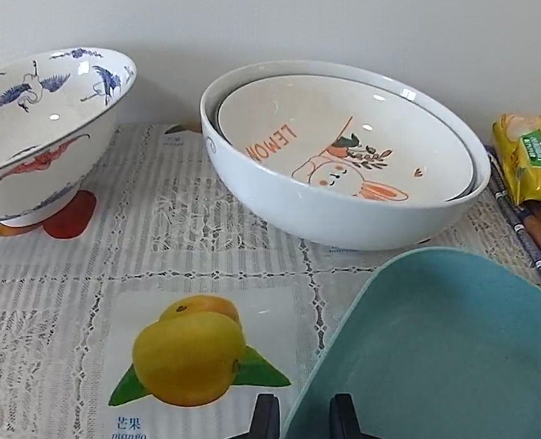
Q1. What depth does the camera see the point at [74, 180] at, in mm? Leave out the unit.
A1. 221

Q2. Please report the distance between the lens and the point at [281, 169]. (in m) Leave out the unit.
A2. 0.28

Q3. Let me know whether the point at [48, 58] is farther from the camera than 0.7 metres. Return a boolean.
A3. false

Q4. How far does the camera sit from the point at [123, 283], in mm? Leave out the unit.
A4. 211

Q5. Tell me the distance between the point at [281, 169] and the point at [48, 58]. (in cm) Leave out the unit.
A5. 23

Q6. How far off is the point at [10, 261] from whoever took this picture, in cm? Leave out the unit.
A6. 22

